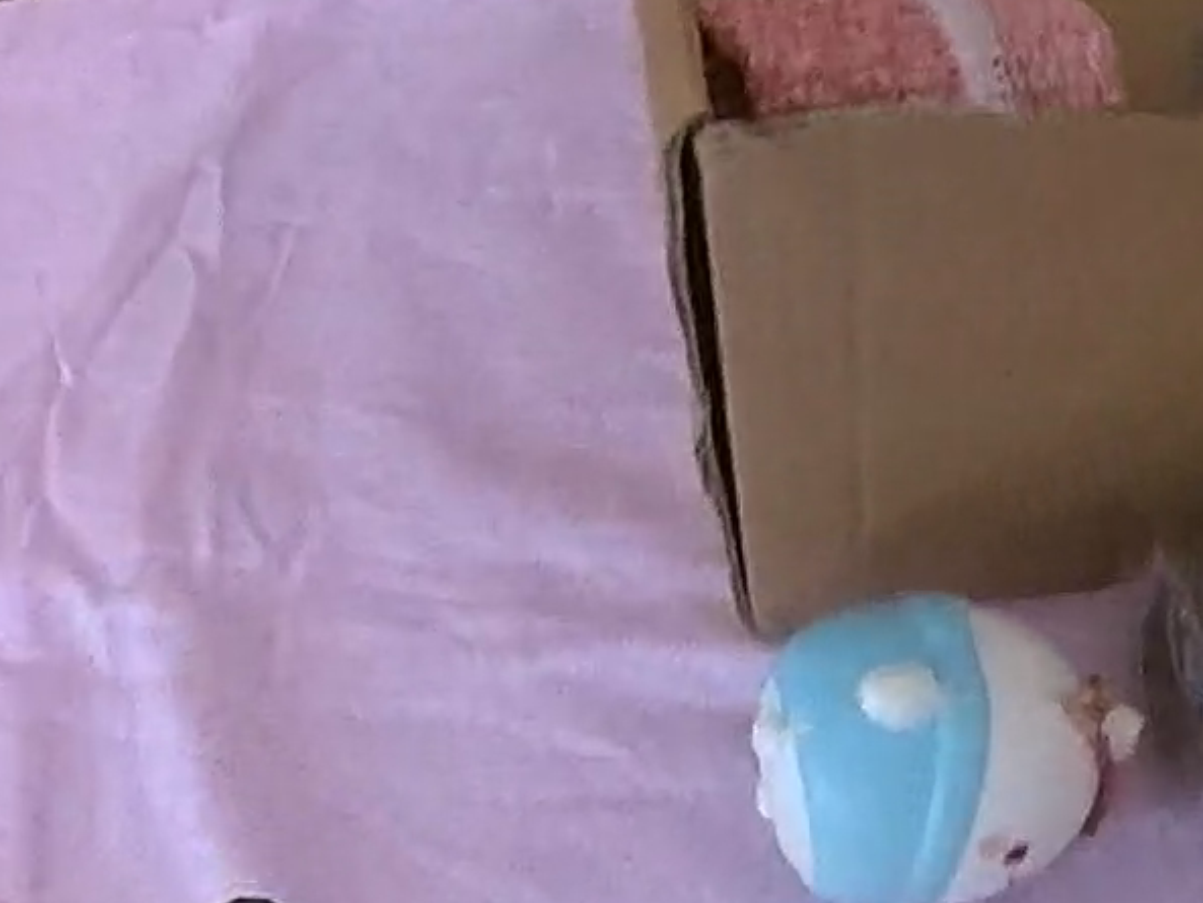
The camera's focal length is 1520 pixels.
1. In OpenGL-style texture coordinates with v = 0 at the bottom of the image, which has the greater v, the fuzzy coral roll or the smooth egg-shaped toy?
The fuzzy coral roll
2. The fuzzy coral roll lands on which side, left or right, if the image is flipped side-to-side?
Left
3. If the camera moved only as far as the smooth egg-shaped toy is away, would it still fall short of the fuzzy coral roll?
Yes
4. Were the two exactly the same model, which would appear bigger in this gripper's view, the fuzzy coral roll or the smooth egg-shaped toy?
The smooth egg-shaped toy
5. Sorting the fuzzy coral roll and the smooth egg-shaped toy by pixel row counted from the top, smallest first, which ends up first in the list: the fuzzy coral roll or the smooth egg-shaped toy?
The fuzzy coral roll
